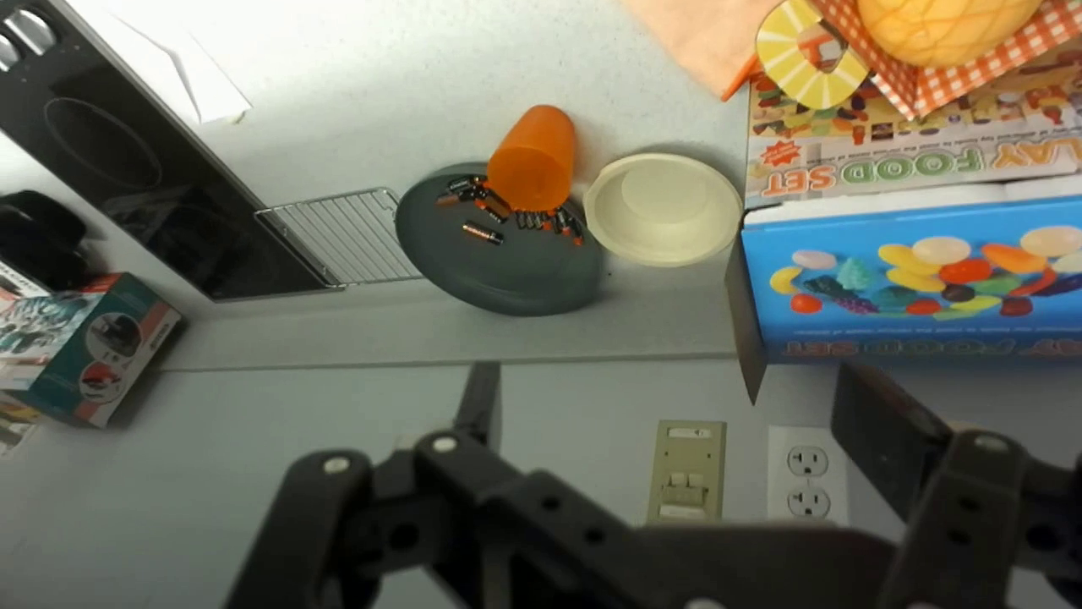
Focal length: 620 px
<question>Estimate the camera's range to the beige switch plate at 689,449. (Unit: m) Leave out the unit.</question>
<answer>0.633</answer>
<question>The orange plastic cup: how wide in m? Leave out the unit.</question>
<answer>0.072</answer>
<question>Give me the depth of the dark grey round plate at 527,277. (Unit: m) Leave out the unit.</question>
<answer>0.791</answer>
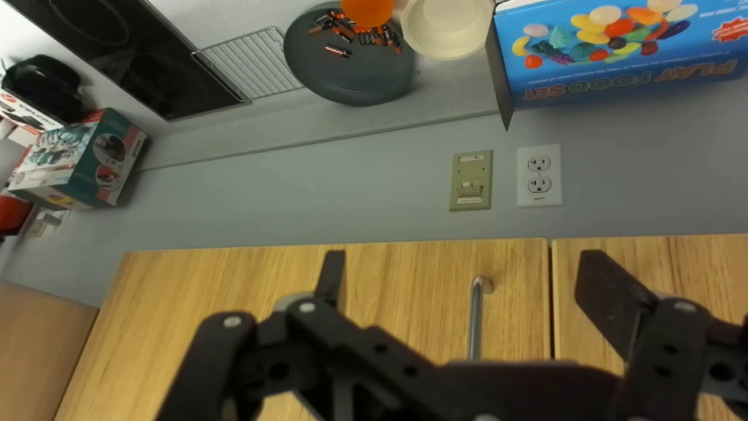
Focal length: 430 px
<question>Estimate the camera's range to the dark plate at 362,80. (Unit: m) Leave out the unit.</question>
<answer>0.882</answer>
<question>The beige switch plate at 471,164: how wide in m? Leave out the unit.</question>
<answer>0.067</answer>
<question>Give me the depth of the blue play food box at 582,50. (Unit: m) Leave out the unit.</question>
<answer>0.543</answer>
